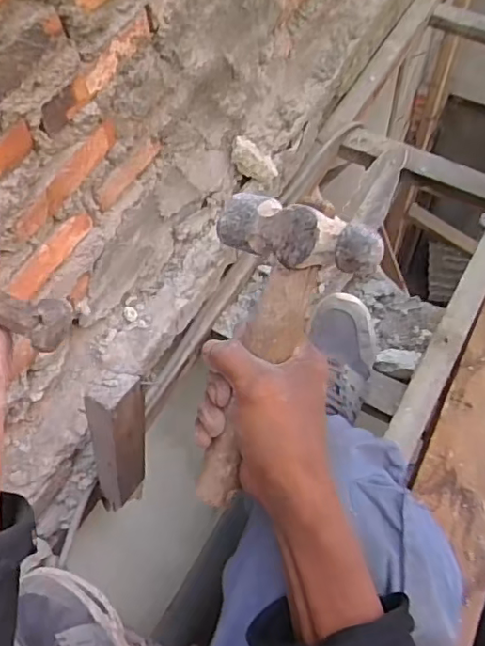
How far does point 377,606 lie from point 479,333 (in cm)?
55.2

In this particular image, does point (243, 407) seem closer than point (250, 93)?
Yes

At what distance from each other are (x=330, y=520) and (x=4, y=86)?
1.544 feet

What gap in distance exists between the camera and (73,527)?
815 mm

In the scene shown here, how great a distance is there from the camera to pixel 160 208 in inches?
32.61

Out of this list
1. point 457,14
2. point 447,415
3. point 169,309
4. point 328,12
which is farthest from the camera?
point 457,14

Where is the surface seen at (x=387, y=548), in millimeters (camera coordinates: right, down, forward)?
(105, 164, 415)

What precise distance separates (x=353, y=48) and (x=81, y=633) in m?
1.068

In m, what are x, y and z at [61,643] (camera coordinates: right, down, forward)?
(-0.216, 0.383, 0.698)

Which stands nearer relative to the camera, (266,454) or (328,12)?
(266,454)

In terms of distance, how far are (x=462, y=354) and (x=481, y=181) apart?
461mm

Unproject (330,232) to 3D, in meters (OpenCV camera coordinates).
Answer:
(0.054, -0.055, 0.356)

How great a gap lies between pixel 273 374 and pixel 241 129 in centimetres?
65.2

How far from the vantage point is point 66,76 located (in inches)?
23.56

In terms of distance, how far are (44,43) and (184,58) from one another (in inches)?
8.89

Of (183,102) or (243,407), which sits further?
(183,102)

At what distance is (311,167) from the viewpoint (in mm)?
1127

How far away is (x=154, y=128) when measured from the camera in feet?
2.484

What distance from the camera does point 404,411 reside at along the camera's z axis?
27.67 inches

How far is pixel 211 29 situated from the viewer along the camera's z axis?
30.38 inches

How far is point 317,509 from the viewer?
358 mm

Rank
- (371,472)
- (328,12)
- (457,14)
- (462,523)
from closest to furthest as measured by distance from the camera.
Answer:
(371,472)
(462,523)
(328,12)
(457,14)

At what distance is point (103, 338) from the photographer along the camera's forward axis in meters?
0.825
